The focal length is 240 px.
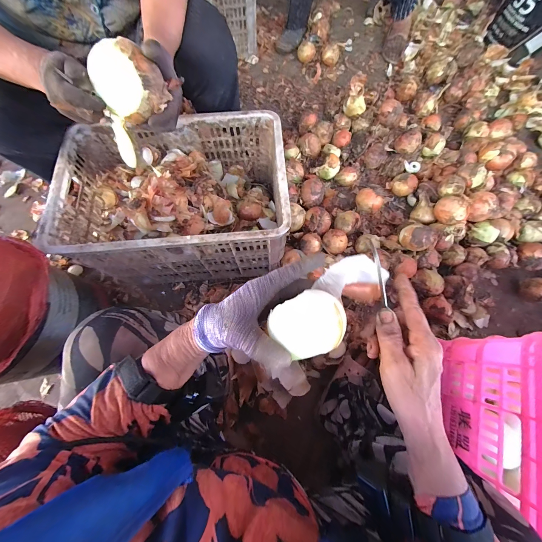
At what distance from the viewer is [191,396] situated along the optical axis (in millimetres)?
273

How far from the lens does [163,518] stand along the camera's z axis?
19.6 cm

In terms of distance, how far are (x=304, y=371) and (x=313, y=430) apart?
16.6 cm

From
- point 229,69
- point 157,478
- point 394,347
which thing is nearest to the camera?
point 157,478

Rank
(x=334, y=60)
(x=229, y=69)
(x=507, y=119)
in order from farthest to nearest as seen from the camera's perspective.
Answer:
1. (x=334, y=60)
2. (x=507, y=119)
3. (x=229, y=69)

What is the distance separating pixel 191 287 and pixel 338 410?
1.734 ft

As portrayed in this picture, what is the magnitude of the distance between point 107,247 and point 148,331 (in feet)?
0.872

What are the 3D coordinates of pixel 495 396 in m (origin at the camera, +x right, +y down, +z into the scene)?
(0.357, 0.199, 0.375)

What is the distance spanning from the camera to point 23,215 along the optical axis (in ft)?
2.676

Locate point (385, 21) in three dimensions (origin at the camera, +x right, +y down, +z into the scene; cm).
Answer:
(54.8, -119.4, 112.7)

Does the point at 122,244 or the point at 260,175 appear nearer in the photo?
the point at 122,244

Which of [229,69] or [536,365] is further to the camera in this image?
[229,69]

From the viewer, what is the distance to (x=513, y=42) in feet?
3.315

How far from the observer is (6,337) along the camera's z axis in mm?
398

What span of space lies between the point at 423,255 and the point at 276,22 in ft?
4.272

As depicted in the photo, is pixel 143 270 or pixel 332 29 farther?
pixel 332 29

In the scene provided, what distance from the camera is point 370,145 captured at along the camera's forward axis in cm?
83.1

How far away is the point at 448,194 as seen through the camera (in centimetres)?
72.6

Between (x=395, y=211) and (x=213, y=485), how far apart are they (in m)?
0.892

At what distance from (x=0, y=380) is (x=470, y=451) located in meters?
0.873

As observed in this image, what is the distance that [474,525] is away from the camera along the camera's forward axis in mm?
201

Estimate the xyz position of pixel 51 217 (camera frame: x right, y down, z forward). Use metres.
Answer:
(-0.472, -0.114, 0.506)

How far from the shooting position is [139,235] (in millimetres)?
591
